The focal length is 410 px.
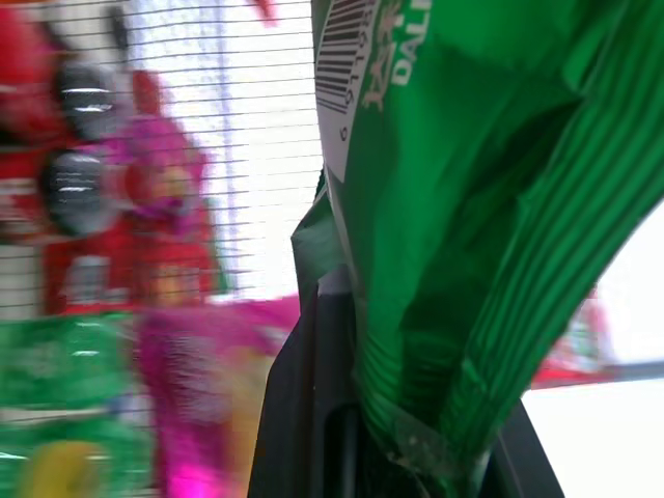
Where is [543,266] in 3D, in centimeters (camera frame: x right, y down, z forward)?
(2.4, 0.2, 4.6)

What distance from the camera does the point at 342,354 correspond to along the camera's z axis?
0.067 meters

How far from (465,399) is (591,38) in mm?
46

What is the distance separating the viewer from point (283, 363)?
0.238 feet

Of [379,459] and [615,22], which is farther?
[379,459]

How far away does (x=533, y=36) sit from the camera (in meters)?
0.043

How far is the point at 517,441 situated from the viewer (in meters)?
0.060

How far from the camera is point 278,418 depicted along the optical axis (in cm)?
6.4

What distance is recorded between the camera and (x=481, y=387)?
0.183ft

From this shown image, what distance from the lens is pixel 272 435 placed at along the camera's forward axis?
63mm

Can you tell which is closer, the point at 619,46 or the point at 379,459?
the point at 619,46

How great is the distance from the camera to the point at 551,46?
0.139 feet

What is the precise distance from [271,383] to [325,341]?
0.013 metres

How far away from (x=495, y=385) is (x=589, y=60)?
4.0cm

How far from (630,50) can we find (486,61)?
1.3 cm

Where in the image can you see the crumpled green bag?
(488, 209)

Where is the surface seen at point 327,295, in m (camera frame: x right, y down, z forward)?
(0.000, 0.009, 0.076)
